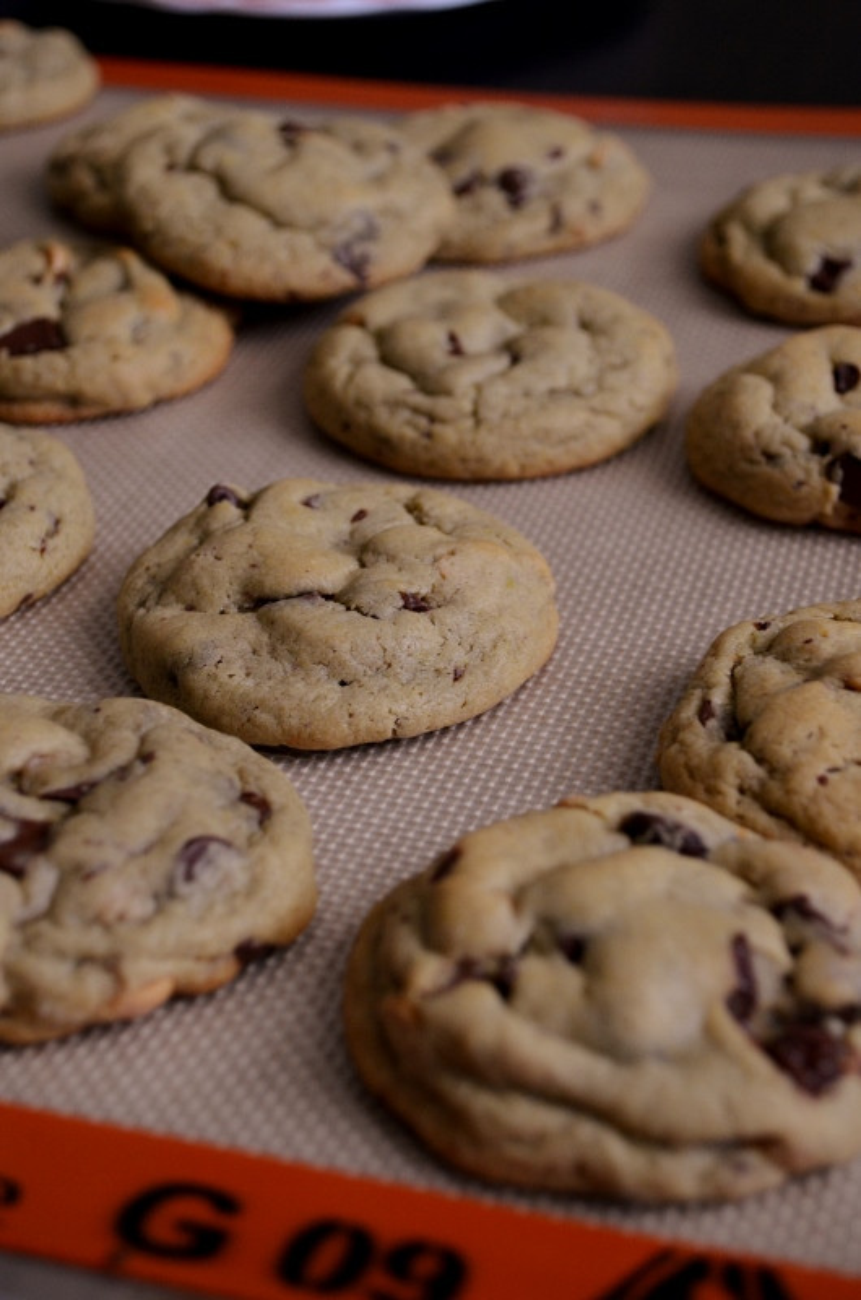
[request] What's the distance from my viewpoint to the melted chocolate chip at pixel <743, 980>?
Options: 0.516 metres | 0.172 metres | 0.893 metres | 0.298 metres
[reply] 0.298 metres
